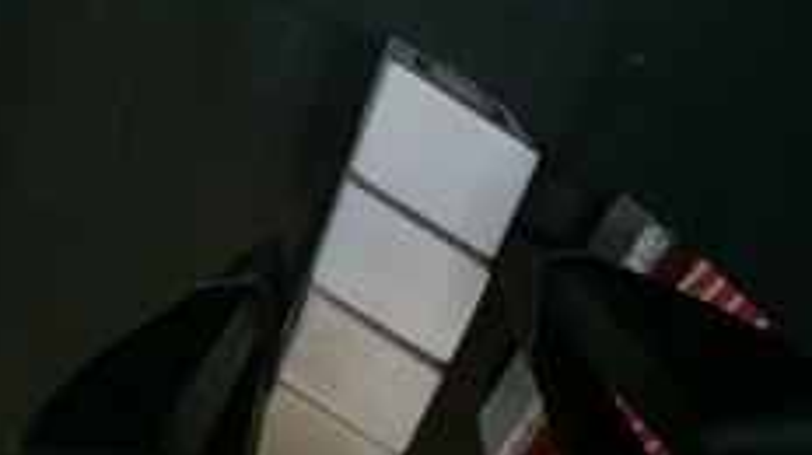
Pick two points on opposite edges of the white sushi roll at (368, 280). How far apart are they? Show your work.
Physical size ≈ 3.9 cm
Edges: (312, 257), (467, 321)
Size in pixels = √((467 − 312)² + (321 − 257)²) = 168 px
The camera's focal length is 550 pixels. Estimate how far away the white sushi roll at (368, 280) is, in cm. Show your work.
Distance from the camera = focal length × physical size ÷ size in pixels = 550 × 3.9 ÷ 168 = 12.8 cm
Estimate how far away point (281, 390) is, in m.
0.141
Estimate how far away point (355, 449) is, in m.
0.145
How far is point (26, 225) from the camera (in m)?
0.176
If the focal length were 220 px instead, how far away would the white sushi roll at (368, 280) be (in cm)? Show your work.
Distance from the camera = focal length × physical size ÷ size in pixels = 220 × 3.9 ÷ 168 = 5.1 cm
